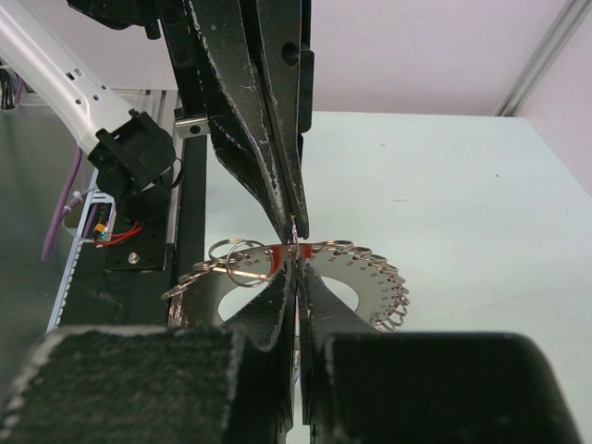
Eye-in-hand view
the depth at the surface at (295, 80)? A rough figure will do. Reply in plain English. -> Around 6 inches.
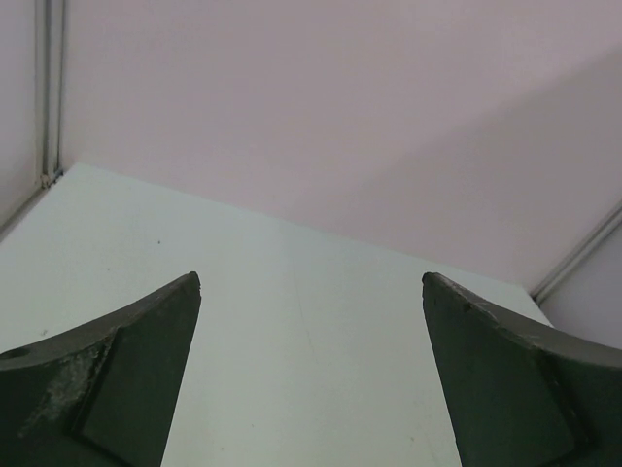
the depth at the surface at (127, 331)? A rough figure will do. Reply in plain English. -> Around 4 inches.
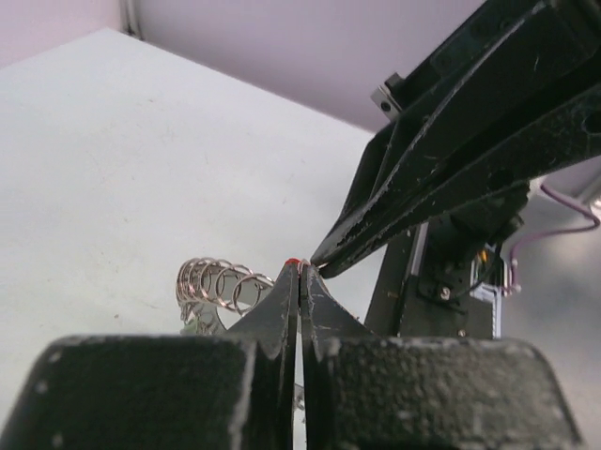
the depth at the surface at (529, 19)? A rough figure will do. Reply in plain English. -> Around 4 inches.
